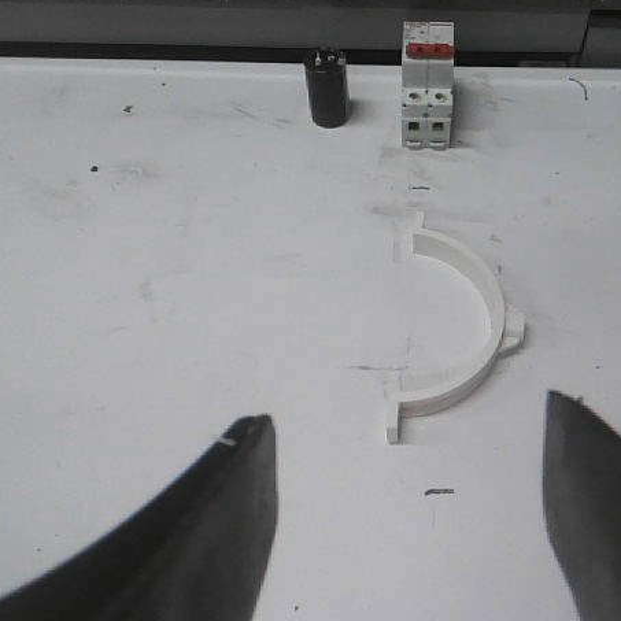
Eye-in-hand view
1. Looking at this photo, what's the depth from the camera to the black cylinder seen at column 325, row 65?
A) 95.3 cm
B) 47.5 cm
B) 47.5 cm
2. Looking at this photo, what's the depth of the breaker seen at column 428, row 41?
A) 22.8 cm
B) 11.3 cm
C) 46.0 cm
C) 46.0 cm
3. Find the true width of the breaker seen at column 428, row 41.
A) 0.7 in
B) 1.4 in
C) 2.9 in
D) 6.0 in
B) 1.4 in
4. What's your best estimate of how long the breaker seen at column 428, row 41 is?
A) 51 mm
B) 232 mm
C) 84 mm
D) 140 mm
C) 84 mm
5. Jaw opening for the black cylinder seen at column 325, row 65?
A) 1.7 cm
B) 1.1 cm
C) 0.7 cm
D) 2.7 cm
D) 2.7 cm
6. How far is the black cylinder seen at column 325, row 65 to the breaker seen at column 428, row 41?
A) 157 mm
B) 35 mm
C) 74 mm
C) 74 mm
